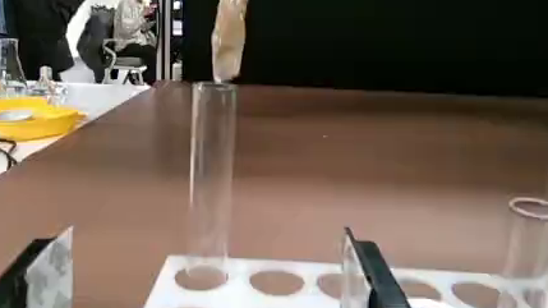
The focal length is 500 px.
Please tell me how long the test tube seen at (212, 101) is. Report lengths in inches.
roughly 3.4 inches
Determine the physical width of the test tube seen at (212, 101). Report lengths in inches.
roughly 0.7 inches
